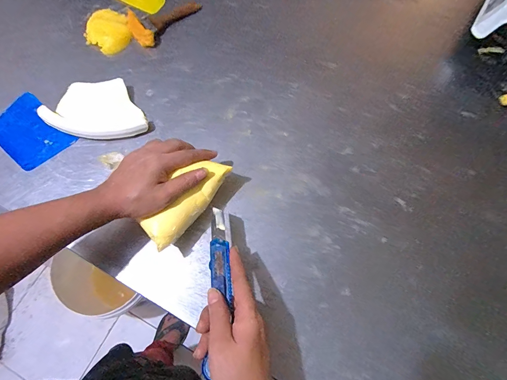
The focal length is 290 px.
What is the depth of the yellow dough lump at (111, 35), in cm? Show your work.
Edge pixels: (83, 35), (132, 35)
Actual span parallel to the image plane ≈ 8.5 cm
Span in the image = 132 − 83 = 49 px
Distance = focal length × actual span ÷ span in the image = 290 × 8.5 ÷ 49 = 50.3 cm
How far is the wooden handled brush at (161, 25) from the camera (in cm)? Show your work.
Edge pixels: (126, 16), (201, 8)
Actual span parallel to the image plane ≈ 13.2 cm
Span in the image = √((201 − 126)² + (16 − 8)²) = 75 px
Distance = focal length × actual span ÷ span in the image = 290 × 13.2 ÷ 75 = 51.0 cm
